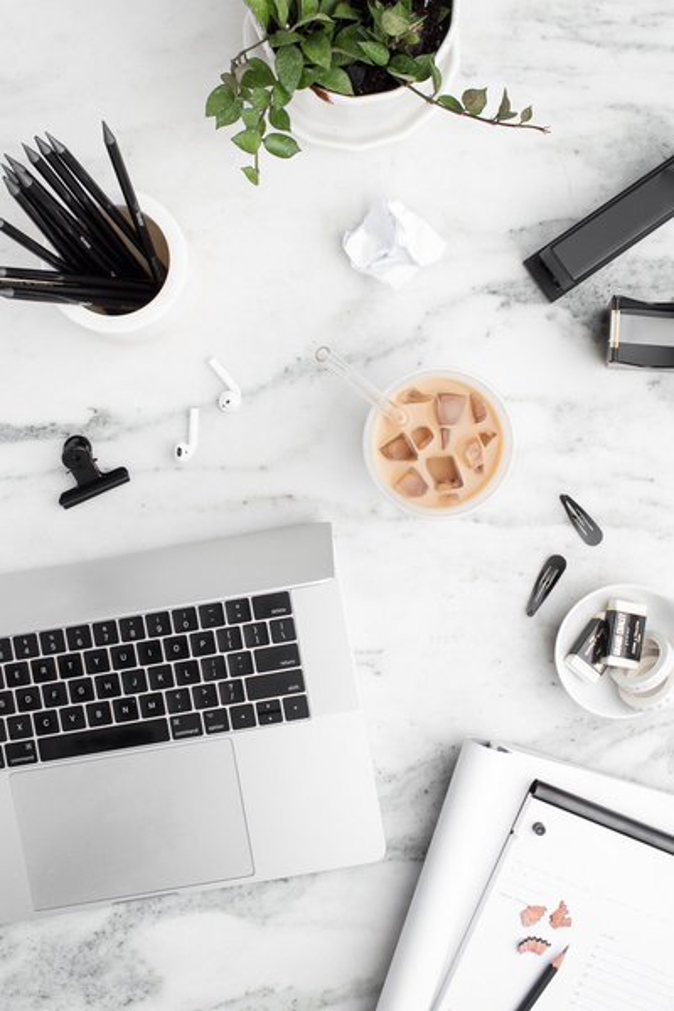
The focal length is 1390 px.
How far does the black pencil at (x=133, y=204) sit from the white crumpled paper at (x=391, y=243)?
About 20.1 cm
What depth would a depth sensor at the camera report for the keyboard key at (x=103, y=740)?
About 96.4 cm
Could you estimate how far the white crumpled paper at (x=391, y=243) is from the camera?
About 96.8 cm
is the white ceramic pot at (x=162, y=299) closer than 60 cm to the camera
Yes or no?
No
i need the depth for the iced coffee glass at (x=438, y=443)
About 94.7 cm
